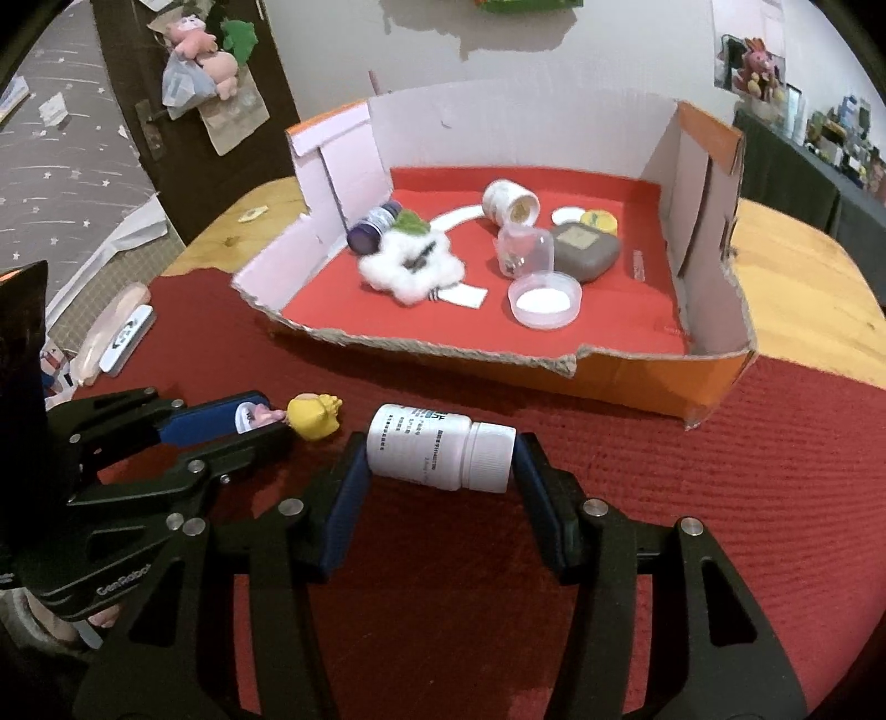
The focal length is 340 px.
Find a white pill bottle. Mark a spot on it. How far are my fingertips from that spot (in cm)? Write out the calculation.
Where the fingertips would meet: pixel (443, 447), depth ≈ 12.9 cm
White pill bottle: pixel (444, 451), depth ≈ 10.3 cm
Forward = object depth - fingertip depth = 10.3 - 12.9 = -2.6 cm
Right of the fingertips ≈ 0.0 cm
Down from the fingertips ≈ -0.6 cm
Distance = sqrt(forward^2 + right^2 + down^2) = sqrt((-2.6)^2 + 0.0^2 + (-0.6)^2) = 2.7 cm
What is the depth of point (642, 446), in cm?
13.0
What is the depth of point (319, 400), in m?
0.136
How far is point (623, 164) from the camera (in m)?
0.219
